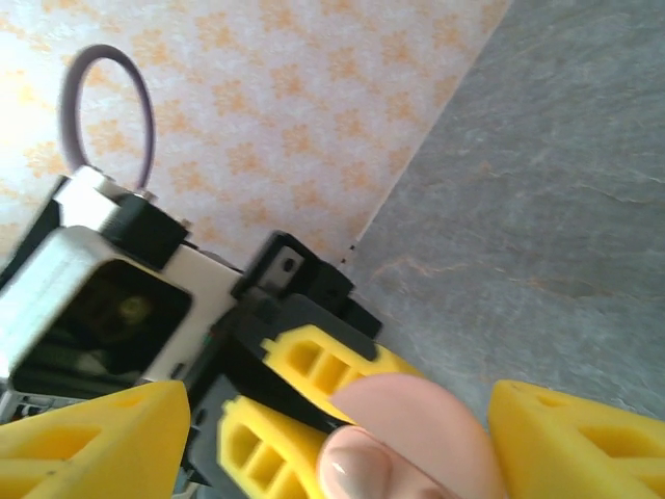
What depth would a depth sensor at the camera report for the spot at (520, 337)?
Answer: 363 millimetres
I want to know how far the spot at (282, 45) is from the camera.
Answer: 617 millimetres
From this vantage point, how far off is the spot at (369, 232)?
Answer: 672 millimetres
